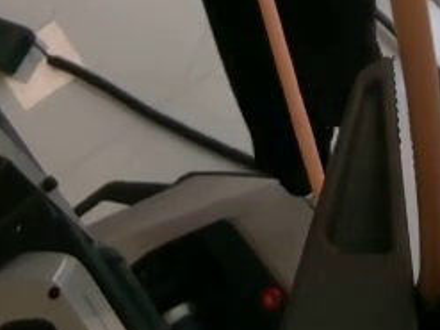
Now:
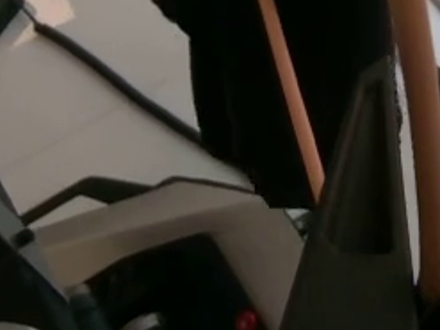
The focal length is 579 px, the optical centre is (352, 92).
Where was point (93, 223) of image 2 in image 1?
[119, 223]
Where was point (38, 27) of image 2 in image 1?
[50, 60]
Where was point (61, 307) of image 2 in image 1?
[87, 241]
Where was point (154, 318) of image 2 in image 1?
[185, 308]
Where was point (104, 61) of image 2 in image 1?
[115, 83]
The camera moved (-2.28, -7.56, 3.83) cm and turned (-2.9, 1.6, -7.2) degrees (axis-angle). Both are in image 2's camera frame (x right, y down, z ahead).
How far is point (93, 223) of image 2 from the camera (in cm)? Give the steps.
In image 1: (119, 223)
Lens distortion: small
With the camera's turn undone = (119, 223) rotated by (2.9, -1.6, 7.2) degrees = (89, 163)
Disparity in y = 163 - 223 = -60 px
Pixels from centre = 163 - 92 = 71 px
Depth = (focal length · move down - pixels from centre · move ahead) / disparity = (579 · (-7.56) - 71 · 3.83) / (-60) = (-4377.24 - 271.93) / (-60) = -4649.17 / (-60) = 77.5 cm
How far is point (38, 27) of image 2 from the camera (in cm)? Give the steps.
In image 1: (50, 60)
Lens distortion: too large to triangulate
Depth ≈ 107.1 cm
